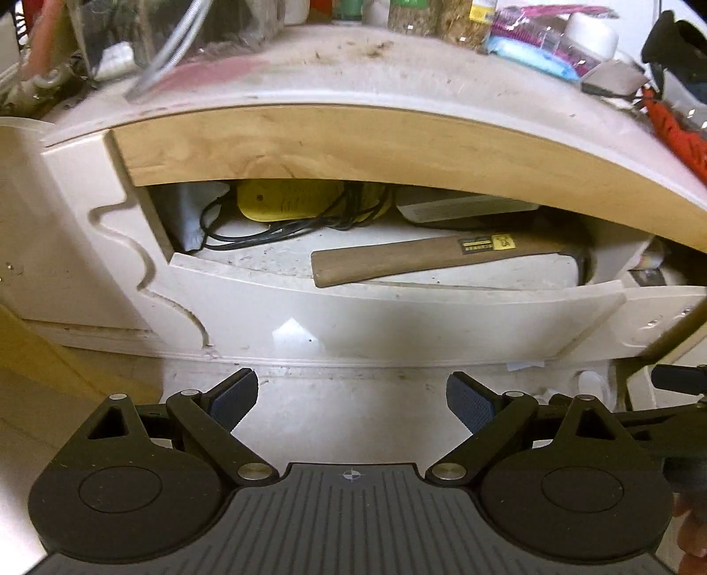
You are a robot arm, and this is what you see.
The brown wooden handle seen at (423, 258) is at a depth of 0.291 meters.
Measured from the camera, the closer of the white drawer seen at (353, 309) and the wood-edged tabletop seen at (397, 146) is the wood-edged tabletop.
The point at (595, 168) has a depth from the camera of 0.161 meters.
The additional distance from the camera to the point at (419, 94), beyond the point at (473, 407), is 0.043 meters.
